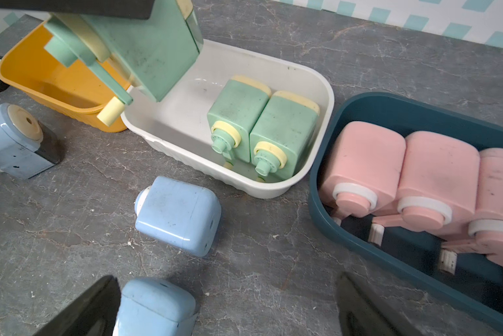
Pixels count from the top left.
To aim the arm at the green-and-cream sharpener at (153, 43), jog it 1.9 inches to the left and 3.6 inches up.
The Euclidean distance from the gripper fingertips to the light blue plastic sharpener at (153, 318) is 4.0 inches.
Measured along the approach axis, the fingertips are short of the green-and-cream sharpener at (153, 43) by 4.0 inches.
